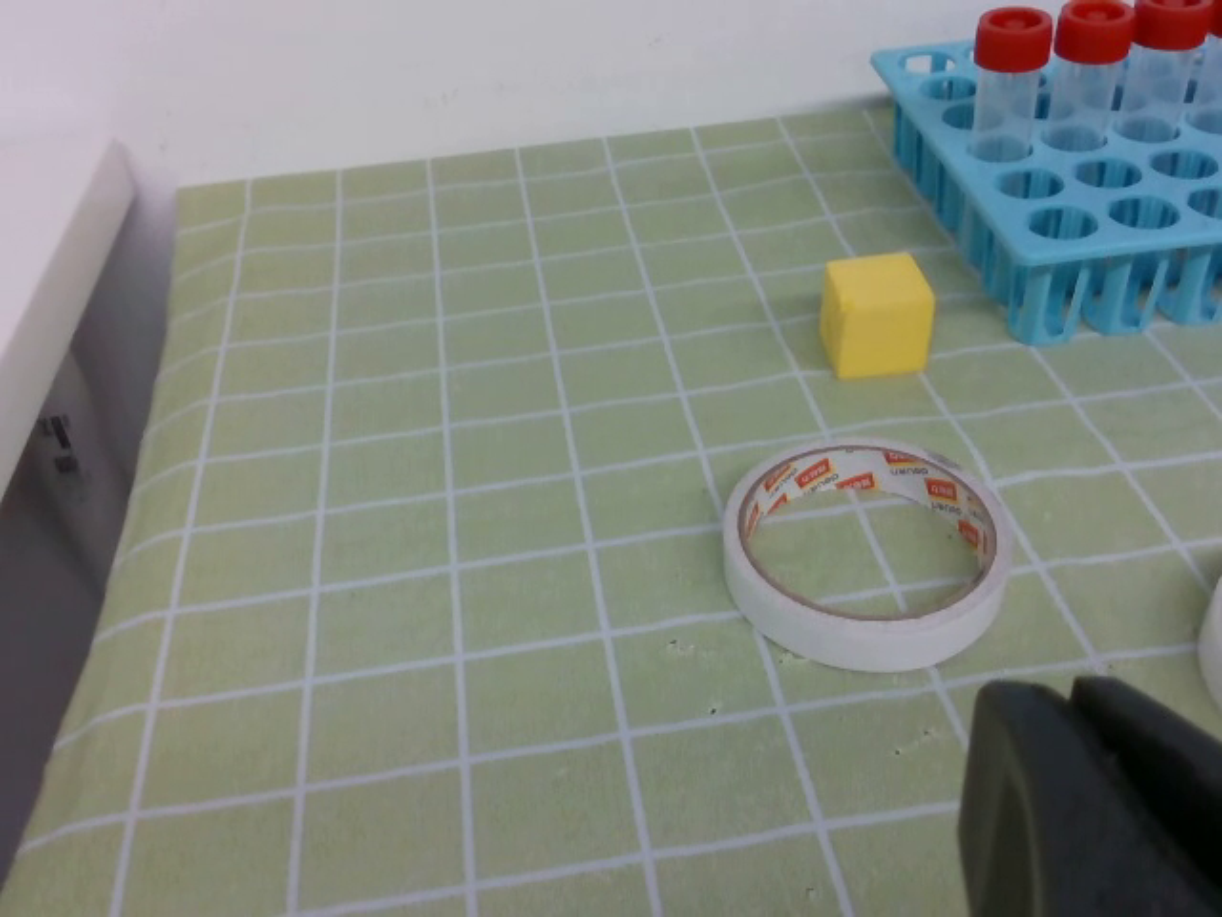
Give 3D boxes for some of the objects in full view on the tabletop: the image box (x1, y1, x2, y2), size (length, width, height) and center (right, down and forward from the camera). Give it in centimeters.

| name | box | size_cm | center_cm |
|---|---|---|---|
| white tape roll | [724, 439, 1012, 672] | [9.4, 9.1, 1.9] | [8.6, 3.2, 39.5] |

